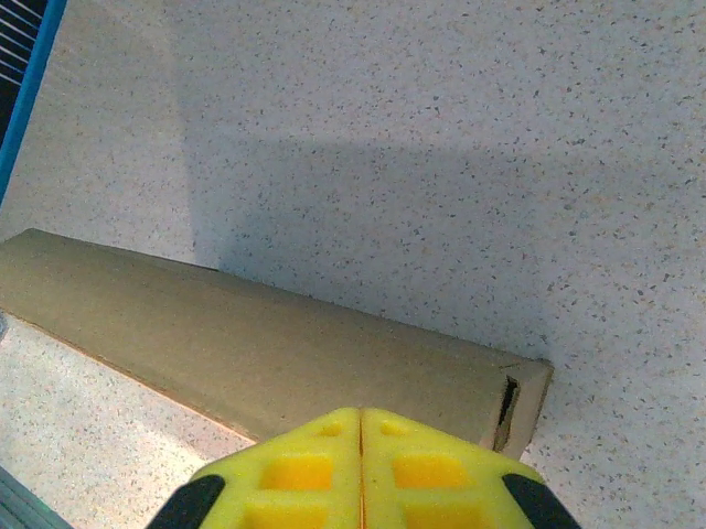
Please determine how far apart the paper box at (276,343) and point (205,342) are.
2.6cm.

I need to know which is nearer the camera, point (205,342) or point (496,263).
Point (205,342).

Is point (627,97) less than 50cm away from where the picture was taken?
Yes.

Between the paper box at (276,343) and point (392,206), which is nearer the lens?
The paper box at (276,343).

